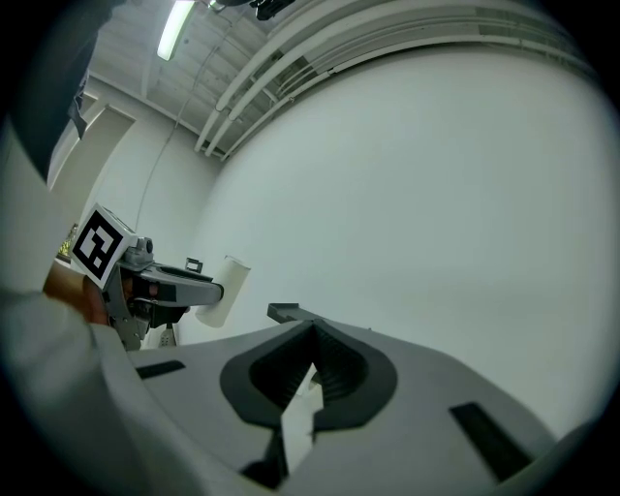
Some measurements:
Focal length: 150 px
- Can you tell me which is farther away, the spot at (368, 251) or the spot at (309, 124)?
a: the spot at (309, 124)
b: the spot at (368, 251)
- a
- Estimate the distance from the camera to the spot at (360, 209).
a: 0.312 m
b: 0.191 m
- a
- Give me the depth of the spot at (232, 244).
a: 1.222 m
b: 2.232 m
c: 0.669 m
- c
